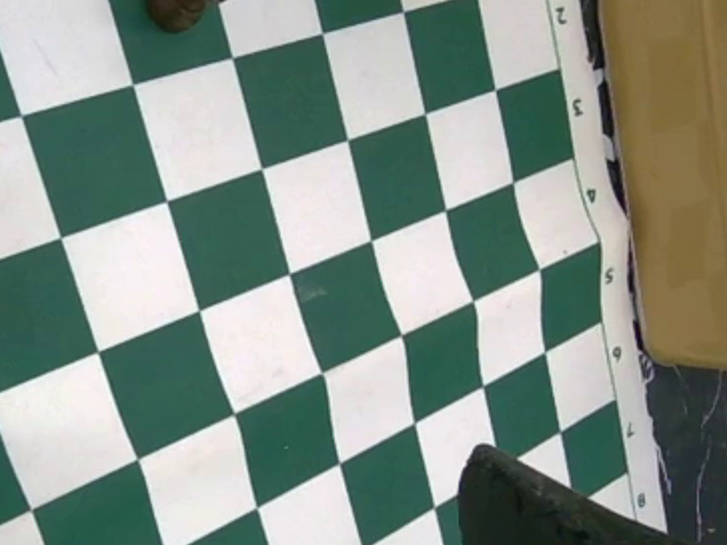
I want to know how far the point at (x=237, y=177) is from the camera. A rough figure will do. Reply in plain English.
29 cm or so.
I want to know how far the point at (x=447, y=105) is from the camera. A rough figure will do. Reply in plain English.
34 cm or so.
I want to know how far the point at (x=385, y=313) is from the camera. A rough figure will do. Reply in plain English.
33 cm or so.
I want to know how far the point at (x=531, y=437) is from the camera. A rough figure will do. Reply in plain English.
38 cm or so.
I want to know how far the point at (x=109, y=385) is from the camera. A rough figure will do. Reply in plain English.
26 cm or so.
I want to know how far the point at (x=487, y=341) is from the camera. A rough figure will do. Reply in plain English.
36 cm or so.
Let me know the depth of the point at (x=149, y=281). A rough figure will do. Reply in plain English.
Its depth is about 27 cm.
